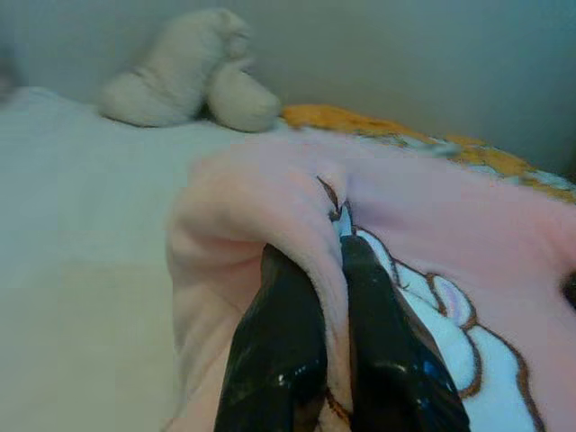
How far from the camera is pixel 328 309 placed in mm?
63

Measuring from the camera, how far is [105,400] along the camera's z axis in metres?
0.299

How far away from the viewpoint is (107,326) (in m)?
0.365

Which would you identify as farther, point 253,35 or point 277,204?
point 253,35

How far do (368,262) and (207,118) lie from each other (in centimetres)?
100.1

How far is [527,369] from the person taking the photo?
0.342 ft

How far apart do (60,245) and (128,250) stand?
0.270 feet

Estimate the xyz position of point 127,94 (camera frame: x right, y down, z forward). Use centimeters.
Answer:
(-40.2, -30.2, 87.4)

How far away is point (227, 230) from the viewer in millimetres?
93

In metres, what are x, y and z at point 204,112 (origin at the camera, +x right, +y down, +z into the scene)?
(-0.246, -0.295, 1.004)

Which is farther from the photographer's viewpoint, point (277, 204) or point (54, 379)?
point (54, 379)

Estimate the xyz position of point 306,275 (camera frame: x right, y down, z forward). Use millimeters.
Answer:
(2, 11, 67)

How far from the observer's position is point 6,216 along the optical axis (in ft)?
1.615

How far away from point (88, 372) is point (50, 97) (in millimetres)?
923

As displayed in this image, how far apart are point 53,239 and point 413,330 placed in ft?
1.716

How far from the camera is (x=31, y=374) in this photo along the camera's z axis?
12.13 inches

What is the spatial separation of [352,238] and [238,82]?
934mm

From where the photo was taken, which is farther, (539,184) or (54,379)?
(539,184)

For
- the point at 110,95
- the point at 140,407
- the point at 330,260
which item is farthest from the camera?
the point at 110,95

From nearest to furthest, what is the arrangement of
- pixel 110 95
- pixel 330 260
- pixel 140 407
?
pixel 330 260 < pixel 140 407 < pixel 110 95

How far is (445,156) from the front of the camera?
1051 mm

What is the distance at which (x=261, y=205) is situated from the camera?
0.080 meters
